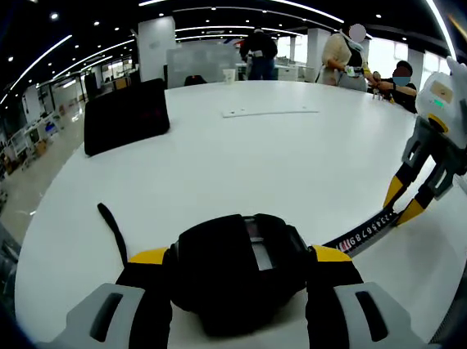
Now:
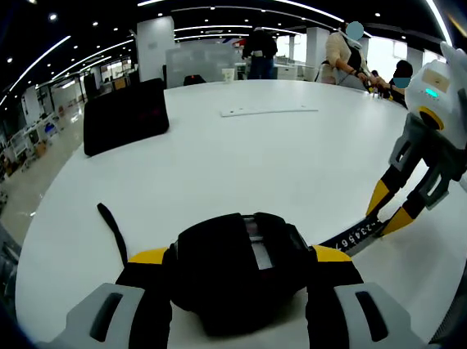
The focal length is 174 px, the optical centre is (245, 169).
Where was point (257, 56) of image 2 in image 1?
[257, 57]
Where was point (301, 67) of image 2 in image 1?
[302, 68]
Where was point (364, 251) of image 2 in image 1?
[365, 252]
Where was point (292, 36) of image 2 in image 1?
[292, 37]
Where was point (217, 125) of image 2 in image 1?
[218, 125]
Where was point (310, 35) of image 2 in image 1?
[311, 36]
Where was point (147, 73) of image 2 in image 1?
[148, 73]
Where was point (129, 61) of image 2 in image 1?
[129, 61]
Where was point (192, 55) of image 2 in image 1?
[193, 55]
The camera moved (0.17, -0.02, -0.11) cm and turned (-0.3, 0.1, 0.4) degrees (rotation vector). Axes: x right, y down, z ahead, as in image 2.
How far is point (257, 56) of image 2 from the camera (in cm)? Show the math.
Match in image 1: (257, 57)
Lens distortion: too large to triangulate
Depth by eye ~ 237.9 cm
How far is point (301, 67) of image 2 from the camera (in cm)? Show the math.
Match in image 1: (302, 68)
Lens distortion: too large to triangulate
Depth by eye ~ 486.9 cm
